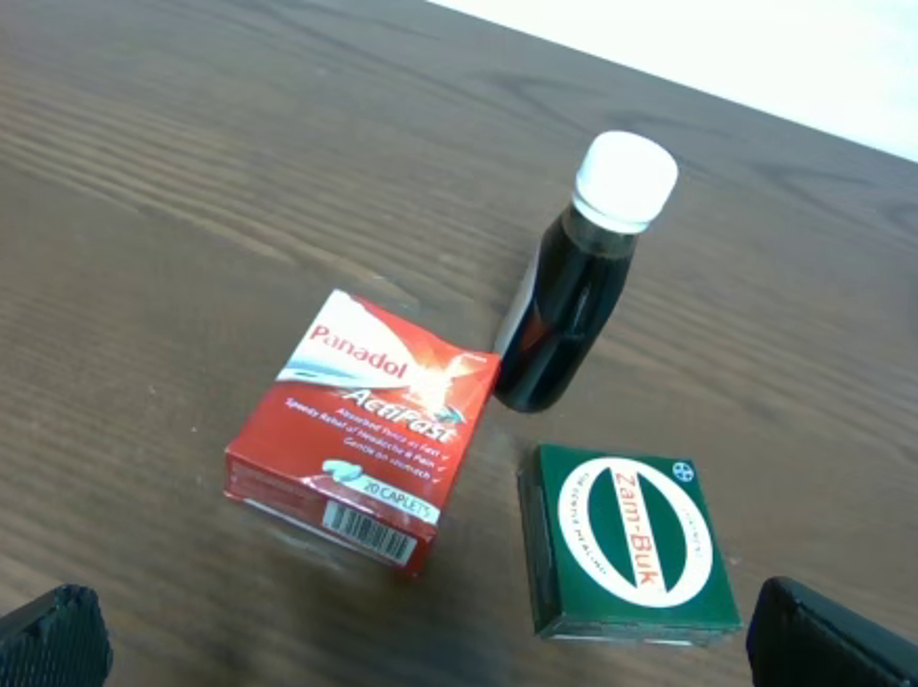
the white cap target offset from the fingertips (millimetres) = right: 70 / up: 36 / forward: 156
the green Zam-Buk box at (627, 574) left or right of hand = right
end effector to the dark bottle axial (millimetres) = 160
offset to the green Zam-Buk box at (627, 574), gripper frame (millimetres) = right: 71 / down: 83 / forward: 99
